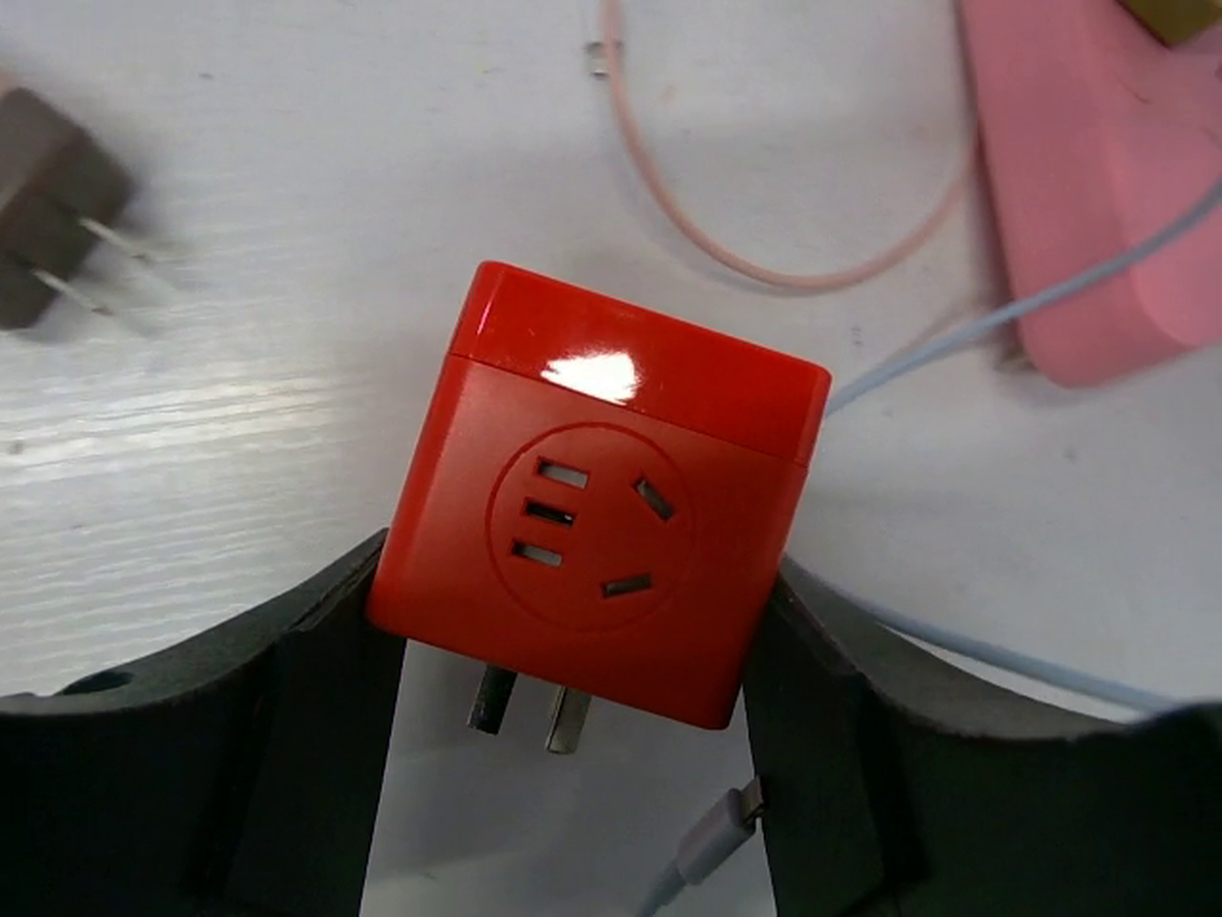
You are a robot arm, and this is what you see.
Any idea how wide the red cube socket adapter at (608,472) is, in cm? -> My estimate is 5.7cm.
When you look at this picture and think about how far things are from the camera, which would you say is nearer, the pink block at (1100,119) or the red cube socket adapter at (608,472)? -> The red cube socket adapter, by the look of it.
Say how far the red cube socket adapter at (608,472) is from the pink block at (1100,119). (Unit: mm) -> Best guess: 150mm.
